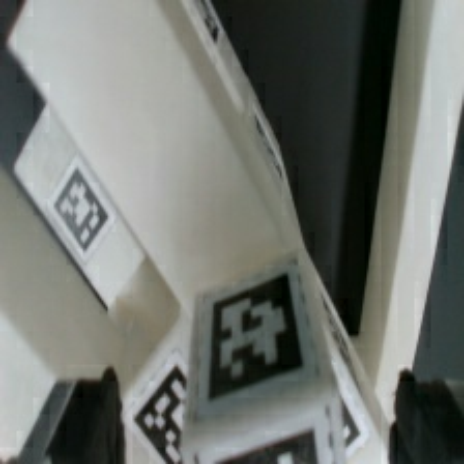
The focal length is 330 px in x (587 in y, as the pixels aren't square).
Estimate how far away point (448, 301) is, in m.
0.21
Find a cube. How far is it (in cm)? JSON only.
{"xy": [262, 388], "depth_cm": 6.4}
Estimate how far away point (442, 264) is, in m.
0.21
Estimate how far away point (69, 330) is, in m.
0.12
